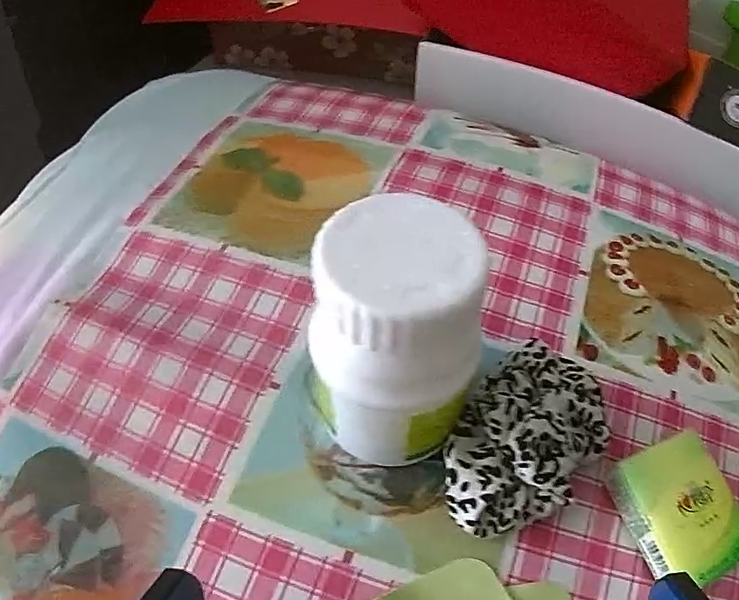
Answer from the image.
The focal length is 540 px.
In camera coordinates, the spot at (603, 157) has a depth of 38.7 cm.
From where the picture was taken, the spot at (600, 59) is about 35.1 cm away.
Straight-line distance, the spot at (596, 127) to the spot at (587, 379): 24.8 cm.
